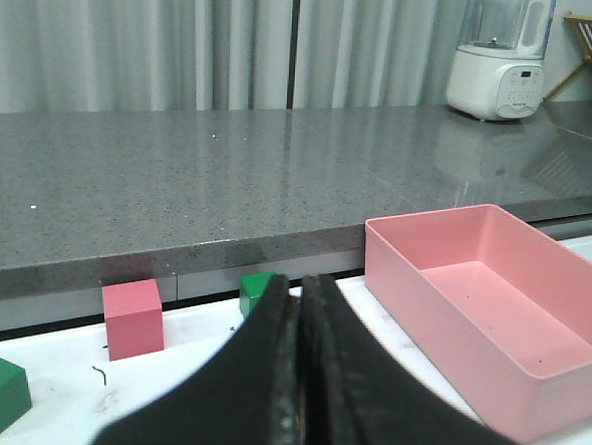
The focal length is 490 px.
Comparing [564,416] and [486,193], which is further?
[486,193]

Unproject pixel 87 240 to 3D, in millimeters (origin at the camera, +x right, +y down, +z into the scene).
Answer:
(-253, 21, 609)

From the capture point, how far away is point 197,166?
850 millimetres

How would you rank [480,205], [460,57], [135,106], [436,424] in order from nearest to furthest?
[436,424], [480,205], [135,106], [460,57]

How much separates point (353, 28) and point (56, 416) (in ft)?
3.520

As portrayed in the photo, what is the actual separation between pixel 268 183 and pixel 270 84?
50.9 cm

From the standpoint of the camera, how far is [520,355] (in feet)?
2.004

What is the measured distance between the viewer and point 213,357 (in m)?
0.082

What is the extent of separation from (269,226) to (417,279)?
0.210m

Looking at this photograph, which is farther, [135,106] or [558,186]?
[135,106]

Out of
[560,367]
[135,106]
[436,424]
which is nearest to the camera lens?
[436,424]

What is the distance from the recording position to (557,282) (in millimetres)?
680

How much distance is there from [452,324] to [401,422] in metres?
0.503

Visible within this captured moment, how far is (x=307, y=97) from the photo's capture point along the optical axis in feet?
4.209

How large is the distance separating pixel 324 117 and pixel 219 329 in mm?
725

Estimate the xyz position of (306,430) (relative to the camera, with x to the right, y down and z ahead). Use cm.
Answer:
(0.2, 4.0, 9.8)

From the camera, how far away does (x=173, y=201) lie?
28.34 inches

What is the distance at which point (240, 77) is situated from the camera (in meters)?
1.193

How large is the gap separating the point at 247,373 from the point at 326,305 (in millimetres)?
31

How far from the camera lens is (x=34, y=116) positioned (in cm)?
103.8

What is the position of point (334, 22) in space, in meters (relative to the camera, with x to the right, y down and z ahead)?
(0.098, -0.504, 1.224)

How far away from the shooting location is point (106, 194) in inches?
28.56

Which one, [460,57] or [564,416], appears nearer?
[564,416]
